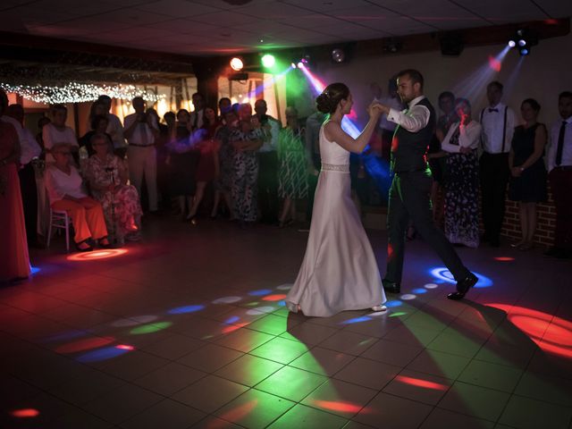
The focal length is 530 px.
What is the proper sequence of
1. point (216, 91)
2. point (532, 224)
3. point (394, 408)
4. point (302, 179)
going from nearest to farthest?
point (394, 408) < point (532, 224) < point (302, 179) < point (216, 91)

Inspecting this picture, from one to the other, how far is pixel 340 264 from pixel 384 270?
1450 millimetres

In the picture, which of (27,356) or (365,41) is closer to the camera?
(27,356)

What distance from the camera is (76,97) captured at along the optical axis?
43.2ft

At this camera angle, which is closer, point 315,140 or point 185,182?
point 315,140

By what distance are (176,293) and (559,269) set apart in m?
3.53

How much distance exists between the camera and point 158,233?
6.89m

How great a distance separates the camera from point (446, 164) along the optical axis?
6031 millimetres

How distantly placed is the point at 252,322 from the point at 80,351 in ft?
3.65

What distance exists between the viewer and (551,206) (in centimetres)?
601

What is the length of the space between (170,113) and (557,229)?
237 inches

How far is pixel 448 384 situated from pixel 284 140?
4.82 metres

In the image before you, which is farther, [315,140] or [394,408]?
[315,140]

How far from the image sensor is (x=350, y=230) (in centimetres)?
375

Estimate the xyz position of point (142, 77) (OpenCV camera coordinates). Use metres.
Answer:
(-3.19, -3.05, 11.84)

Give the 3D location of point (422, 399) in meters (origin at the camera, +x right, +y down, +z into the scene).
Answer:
(0.66, 0.90, 2.57)

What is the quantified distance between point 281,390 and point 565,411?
4.37 feet

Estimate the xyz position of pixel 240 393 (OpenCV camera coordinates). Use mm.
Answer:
(-226, 898, 2666)

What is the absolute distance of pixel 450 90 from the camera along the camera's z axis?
758 centimetres

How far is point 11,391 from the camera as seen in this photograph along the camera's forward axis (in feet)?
9.02

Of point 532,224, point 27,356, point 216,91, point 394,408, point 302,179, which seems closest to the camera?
point 394,408

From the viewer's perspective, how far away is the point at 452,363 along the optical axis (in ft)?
9.77

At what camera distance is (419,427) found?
2.33 m
